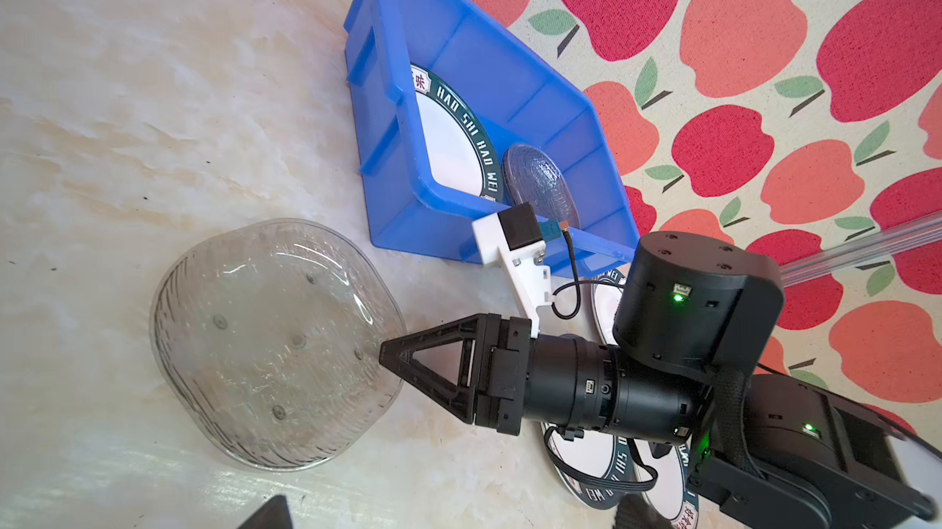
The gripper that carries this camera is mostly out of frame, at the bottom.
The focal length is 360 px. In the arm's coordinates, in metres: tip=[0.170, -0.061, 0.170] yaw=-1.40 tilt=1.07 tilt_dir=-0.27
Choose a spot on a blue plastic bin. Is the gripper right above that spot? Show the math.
Blue plastic bin: pixel (394, 80)
Going straight down, the gripper lands at: (279, 502)
Offset right in the picture ≈ 0.000 m
Offset up in the picture ≈ 0.246 m
Picture right, in the arm's axes = (cos(yaw), sin(yaw)) = (cos(-1.40), sin(-1.40)) = (0.170, -0.985)
Picture up, in the arm's axes = (-sin(yaw), cos(yaw)) = (0.985, 0.170)
Move = offset right · picture right + offset up · picture up = 0.000 · (0.170, -0.985) + 0.246 · (0.985, 0.170) = (0.242, 0.042) m
New position = tip + move = (0.170, -0.061) + (0.242, 0.042) = (0.412, -0.019) m
Length of the move = √(0.242² + 0.042²) = 0.246 m
Lined up (within 0.02 m)? 0.246 ≥ 0.02, so no
